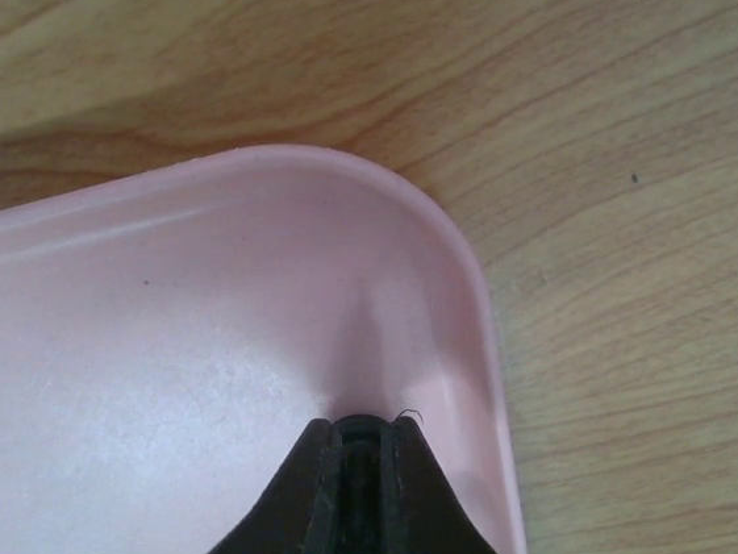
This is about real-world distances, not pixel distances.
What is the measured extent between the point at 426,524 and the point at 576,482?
82 millimetres

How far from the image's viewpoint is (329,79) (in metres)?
0.09

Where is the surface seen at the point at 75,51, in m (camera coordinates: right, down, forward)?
(-0.047, -0.036, 0.080)

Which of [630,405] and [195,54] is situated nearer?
[195,54]

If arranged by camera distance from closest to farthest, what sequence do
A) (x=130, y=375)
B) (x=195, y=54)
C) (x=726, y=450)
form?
(x=195, y=54) → (x=130, y=375) → (x=726, y=450)

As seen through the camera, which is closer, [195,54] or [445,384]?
[195,54]

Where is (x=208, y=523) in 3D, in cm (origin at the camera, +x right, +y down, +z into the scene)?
(-3.7, 5.7, 11.9)

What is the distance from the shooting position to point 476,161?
9.2 centimetres

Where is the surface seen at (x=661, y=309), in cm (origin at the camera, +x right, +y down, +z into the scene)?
(6.1, 0.7, 10.8)

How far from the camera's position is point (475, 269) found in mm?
97

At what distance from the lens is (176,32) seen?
0.08 m

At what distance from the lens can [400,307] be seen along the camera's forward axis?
0.328ft

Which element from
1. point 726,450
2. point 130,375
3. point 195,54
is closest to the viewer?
point 195,54

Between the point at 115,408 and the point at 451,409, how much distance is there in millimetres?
70

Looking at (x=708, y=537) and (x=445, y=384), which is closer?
(x=445, y=384)

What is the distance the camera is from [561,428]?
118 millimetres

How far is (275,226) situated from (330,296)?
1.7 cm

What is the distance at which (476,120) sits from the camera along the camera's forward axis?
8.9cm

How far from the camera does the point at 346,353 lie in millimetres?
103

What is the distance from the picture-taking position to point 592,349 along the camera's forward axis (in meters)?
0.11

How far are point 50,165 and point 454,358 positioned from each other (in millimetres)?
83

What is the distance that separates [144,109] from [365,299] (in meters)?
0.05

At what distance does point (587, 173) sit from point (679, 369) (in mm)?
52
